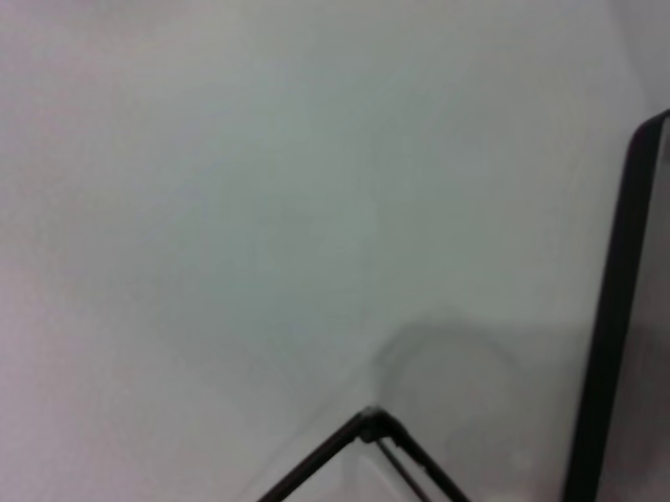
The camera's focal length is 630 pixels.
Q1. Where along the depth axis is the spot at pixel column 141, row 18, counting from the camera (inches)? Tell me briefly.
A1. Close to 7.6 inches.

Q2. Where along the depth axis is the spot at pixel column 168, row 26, counting from the camera (inches)? Tell me briefly.
A2. Close to 7.7 inches.

Q3. Where along the depth axis is the spot at pixel column 99, row 26, counting from the camera (inches)? Tell me briefly.
A3. Close to 7.5 inches.

Q4. Where along the depth axis is the spot at pixel column 257, row 41, counting from the camera (inches)? Tell me briefly.
A4. Close to 8.1 inches.

Q5. Where along the depth axis is the spot at pixel column 63, row 36, counting from the camera (inches)? Tell me briefly.
A5. Close to 7.4 inches.

Q6. Where along the depth axis is the spot at pixel column 23, row 105, counting from the camera (inches)? Tell me briefly.
A6. Close to 7.2 inches.

Q7. Is the gap between the camera and the spot at pixel column 615, row 16 smaller than 20 inches?
A7. Yes

